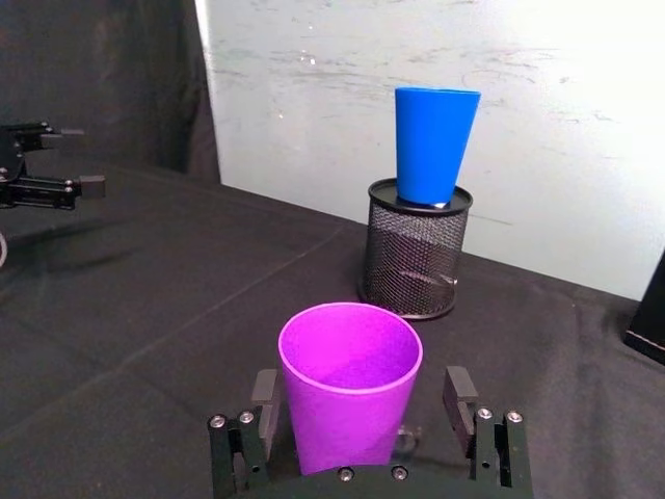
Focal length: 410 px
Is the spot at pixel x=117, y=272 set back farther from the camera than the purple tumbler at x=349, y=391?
Yes
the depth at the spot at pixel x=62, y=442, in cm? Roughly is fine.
22 centimetres
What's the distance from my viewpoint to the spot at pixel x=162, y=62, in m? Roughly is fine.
0.88 metres
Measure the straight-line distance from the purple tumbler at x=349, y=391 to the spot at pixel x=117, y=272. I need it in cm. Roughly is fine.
32 centimetres
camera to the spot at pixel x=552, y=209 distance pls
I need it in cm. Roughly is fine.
65 centimetres
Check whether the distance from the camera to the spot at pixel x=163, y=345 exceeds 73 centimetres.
No
